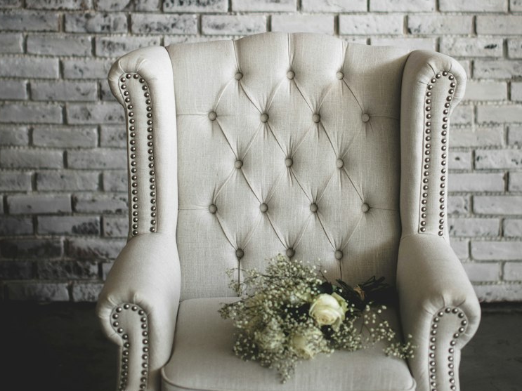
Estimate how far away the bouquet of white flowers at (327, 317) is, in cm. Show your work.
Edge pixels: (232, 345), (411, 343)
Physical span ≈ 36.0 cm
Span in pixels = √((411 - 232)² + (345 - 343)²) = 179 px
Focal length ≈ 790 px
Distance = focal length · physical span / span in pixels = 790 · 36.0 / 179 = 158.9 cm
